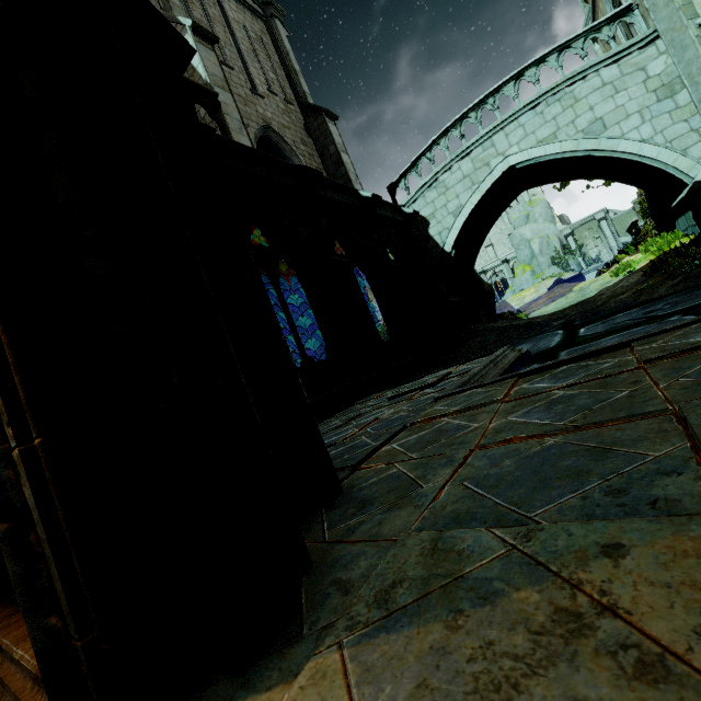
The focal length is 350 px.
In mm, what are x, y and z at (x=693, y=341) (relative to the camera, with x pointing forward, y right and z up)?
(1997, 1957, 53)

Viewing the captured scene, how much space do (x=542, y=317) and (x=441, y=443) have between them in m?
11.6

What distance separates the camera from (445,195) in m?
13.8

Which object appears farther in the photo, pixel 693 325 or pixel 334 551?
pixel 693 325

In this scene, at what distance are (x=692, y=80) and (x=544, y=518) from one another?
46.9 ft

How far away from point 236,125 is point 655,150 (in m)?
12.6

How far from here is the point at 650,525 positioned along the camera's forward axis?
2.48 ft

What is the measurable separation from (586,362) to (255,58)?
19.0m

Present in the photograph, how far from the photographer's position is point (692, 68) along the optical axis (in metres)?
9.30

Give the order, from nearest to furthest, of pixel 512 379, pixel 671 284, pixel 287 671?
1. pixel 287 671
2. pixel 512 379
3. pixel 671 284

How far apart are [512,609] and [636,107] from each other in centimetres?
1484

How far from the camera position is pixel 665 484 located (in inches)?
36.2

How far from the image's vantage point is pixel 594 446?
1317 mm

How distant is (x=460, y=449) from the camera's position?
1907 millimetres

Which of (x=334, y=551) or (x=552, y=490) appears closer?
(x=552, y=490)

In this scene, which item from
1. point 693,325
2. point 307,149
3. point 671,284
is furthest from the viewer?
point 307,149

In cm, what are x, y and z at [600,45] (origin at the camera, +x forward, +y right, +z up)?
(1567, 1119, 1364)

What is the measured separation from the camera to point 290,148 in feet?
49.2

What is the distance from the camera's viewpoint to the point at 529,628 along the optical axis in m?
0.63

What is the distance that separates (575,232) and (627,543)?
170ft

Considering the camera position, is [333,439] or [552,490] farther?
[333,439]

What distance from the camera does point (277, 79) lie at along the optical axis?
16.4 metres

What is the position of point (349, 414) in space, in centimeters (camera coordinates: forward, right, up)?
(601, -1, -110)
